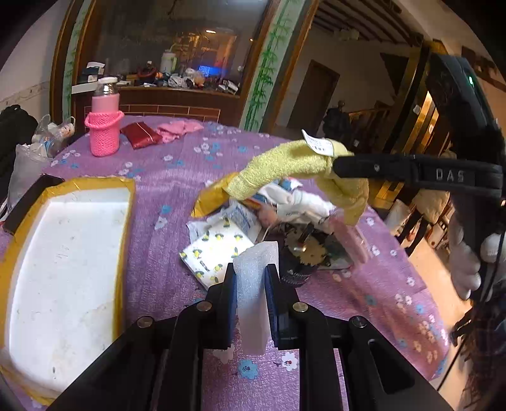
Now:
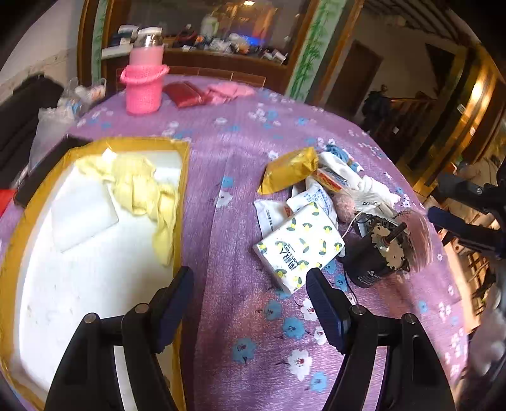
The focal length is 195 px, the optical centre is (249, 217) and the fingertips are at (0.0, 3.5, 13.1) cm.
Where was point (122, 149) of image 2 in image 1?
[86, 187]
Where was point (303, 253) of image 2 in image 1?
[216, 257]
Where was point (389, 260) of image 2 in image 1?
[304, 259]
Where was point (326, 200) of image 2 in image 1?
[246, 216]
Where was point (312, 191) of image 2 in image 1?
[230, 209]
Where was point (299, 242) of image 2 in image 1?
[213, 249]
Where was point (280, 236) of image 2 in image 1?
[196, 246]
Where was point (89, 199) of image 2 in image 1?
[62, 227]
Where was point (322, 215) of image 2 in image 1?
[232, 227]
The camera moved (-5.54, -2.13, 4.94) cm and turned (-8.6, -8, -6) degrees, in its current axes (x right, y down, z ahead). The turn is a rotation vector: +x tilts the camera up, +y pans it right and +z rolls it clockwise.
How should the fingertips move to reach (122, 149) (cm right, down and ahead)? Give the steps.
Same point in image 1: (86, 187)
Lens distortion: too large to triangulate
Depth ≈ 18.9 cm
Right of the camera ≈ -15.6 cm
Down from the camera ≈ -8.3 cm
From the fingertips = (right, down, depth) − fingertips = (-15.6, -8.3, 18.9) − (0.0, 3.5, 13.1) = (-15.6, -11.8, 5.8) cm
Is that point where the fingertips would close? no
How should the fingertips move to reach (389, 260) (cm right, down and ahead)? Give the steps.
Same point in image 1: (304, 259)
Lens distortion: too large to triangulate
Depth ≈ 15.8 cm
Right of the camera ≈ 14.3 cm
Down from the camera ≈ 4.4 cm
From the fingertips = (right, down, depth) − fingertips = (14.3, 4.4, 15.8) − (0.0, 3.5, 13.1) = (14.3, 0.9, 2.7) cm
Is that point where the fingertips would close? no
